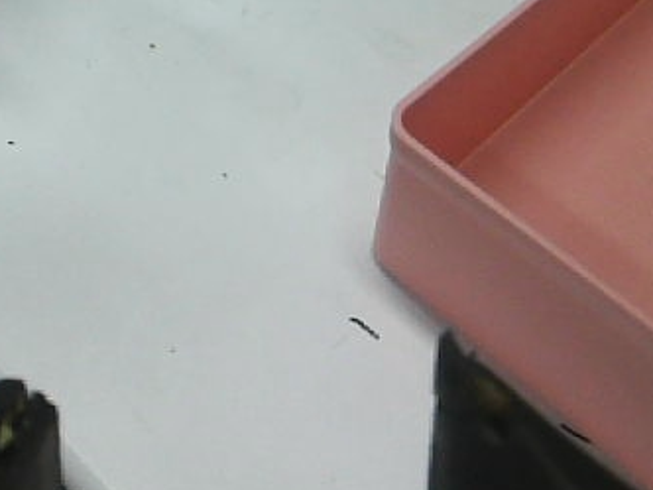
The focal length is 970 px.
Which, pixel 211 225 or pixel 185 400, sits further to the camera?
pixel 211 225

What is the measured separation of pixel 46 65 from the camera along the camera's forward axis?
49.8cm

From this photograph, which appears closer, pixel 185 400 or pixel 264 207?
pixel 185 400

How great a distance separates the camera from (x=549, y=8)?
1.476 ft

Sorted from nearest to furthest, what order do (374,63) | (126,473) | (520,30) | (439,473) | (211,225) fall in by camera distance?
1. (439,473)
2. (126,473)
3. (520,30)
4. (211,225)
5. (374,63)

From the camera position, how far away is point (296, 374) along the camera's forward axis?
436mm

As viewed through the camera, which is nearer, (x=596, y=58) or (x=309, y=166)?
(x=309, y=166)

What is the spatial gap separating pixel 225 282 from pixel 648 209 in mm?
215

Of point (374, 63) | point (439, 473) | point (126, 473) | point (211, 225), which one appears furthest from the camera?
point (374, 63)

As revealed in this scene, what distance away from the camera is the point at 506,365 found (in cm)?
44.5

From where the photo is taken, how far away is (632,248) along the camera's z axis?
1.613ft

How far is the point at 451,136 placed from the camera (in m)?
0.459

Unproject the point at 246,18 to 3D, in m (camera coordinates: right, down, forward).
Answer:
(-0.044, -0.127, 0.537)

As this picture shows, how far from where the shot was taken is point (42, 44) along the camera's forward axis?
1.658 feet

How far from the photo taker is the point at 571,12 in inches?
19.03

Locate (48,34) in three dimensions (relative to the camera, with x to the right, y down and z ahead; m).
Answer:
(-0.151, -0.114, 0.509)

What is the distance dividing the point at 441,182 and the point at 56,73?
0.756ft

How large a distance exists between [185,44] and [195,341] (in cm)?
17.6

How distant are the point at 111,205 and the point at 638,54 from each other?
1.000 feet

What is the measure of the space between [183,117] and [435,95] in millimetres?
150

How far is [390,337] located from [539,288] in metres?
0.089

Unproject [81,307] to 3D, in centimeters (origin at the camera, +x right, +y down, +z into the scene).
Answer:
(-11.1, 2.9, 43.5)

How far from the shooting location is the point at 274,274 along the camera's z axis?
0.459 metres
